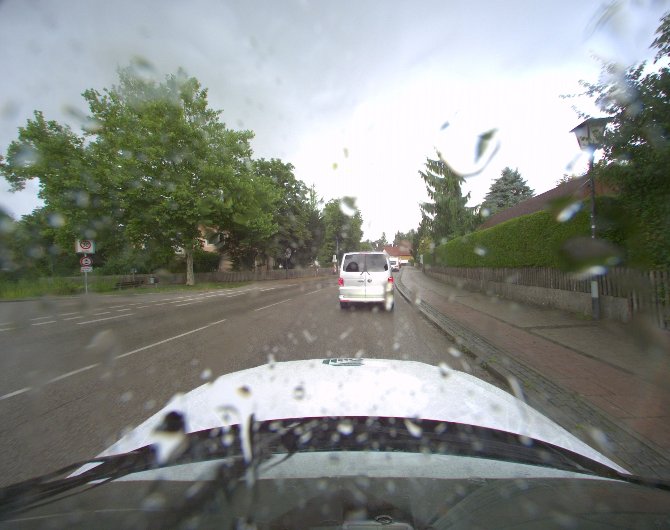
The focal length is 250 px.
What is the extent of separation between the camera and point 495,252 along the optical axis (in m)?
9.48

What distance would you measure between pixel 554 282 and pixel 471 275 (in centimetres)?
537

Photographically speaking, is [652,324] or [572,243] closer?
[652,324]

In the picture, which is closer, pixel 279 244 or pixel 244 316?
pixel 244 316

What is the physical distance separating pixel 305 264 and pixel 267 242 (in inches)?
242

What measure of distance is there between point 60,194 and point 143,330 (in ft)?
39.4

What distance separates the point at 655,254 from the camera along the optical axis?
4.26 m

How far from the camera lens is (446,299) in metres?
9.15

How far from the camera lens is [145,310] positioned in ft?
30.0

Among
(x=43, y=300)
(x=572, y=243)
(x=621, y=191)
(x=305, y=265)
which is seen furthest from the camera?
(x=305, y=265)

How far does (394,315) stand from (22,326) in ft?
34.0

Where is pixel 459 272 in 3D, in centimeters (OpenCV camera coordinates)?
(655, 47, 1366)

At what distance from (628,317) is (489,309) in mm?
2615

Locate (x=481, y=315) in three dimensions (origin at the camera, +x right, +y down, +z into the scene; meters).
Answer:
(3.63, 1.30, 6.40)

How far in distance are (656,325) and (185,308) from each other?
12322mm

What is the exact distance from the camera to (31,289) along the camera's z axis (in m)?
19.0

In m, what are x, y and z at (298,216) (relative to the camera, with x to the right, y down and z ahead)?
(-3.80, -4.31, 23.24)

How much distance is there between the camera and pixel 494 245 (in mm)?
9561

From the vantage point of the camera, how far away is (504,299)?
8.71 metres

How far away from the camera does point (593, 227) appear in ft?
17.7

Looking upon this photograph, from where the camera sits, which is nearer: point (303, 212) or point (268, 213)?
point (268, 213)

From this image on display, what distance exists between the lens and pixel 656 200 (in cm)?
431

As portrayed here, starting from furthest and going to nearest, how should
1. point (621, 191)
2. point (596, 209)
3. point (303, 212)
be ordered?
point (303, 212), point (596, 209), point (621, 191)
